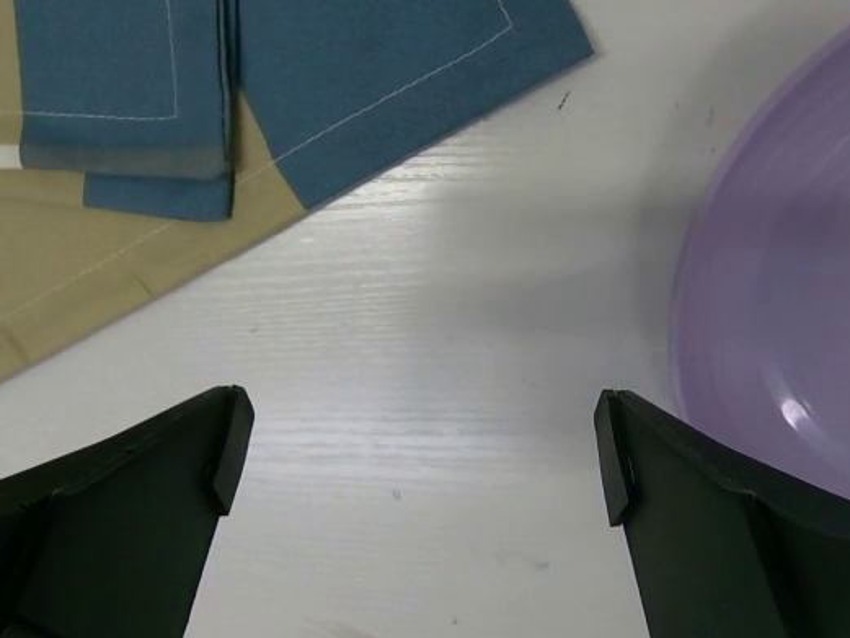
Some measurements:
(1) How far left or right of the fingertips is the purple plate at [813, 325]?
1. left 13 centimeters
2. right 13 centimeters
Solution: 2
(2) Is the cloth at [377, 41] located at the right of the gripper, in this picture?
1. No
2. Yes
Solution: 1
(3) Forward distance along the tool axis, fingertips to the cloth at [377, 41]?
1. 7 centimeters
2. 12 centimeters
3. 21 centimeters
4. 4 centimeters
Solution: 2
(4) Suppose you drive the end effector forward by 8.7 centimeters. Would you still come up short of the purple plate at [813, 325]?
1. Yes
2. No
Solution: 2
